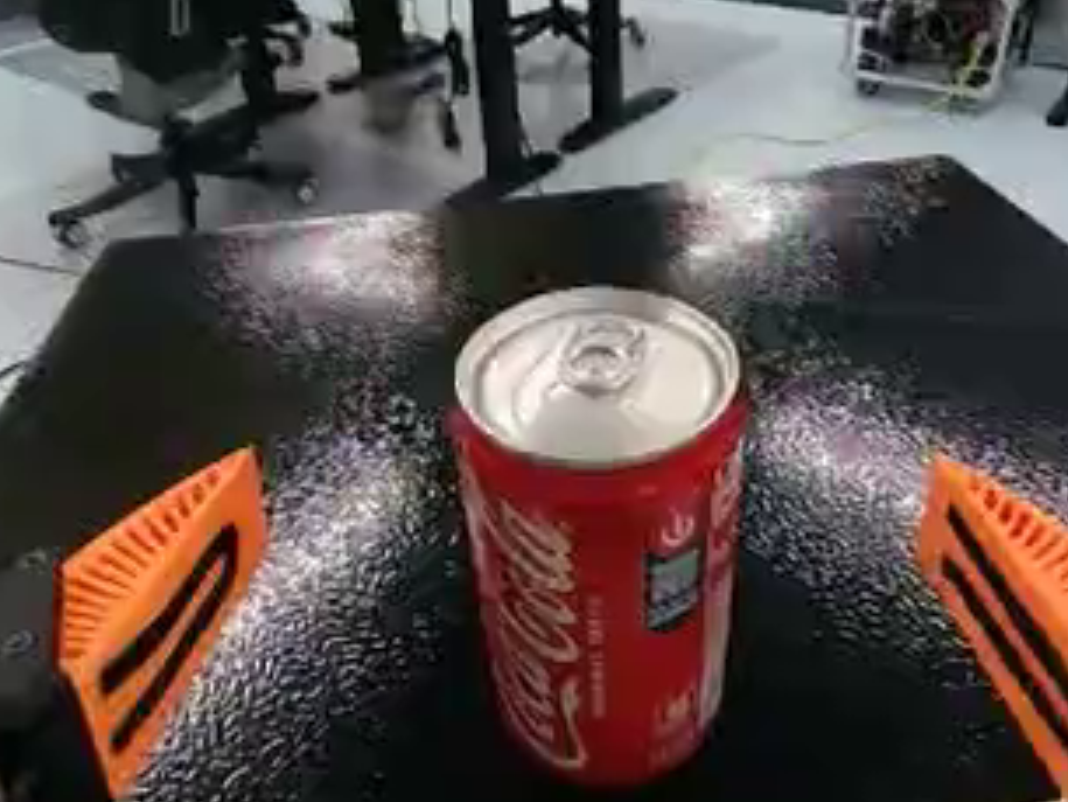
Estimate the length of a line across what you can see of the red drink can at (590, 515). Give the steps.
Actual size ≈ 11.4 cm
Edge pixels: (567, 780), (611, 288)
Apparent size = √((611 - 567)² + (780 - 288)²) = 494 px
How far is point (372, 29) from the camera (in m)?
3.21
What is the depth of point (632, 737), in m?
0.18
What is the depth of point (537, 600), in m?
0.16
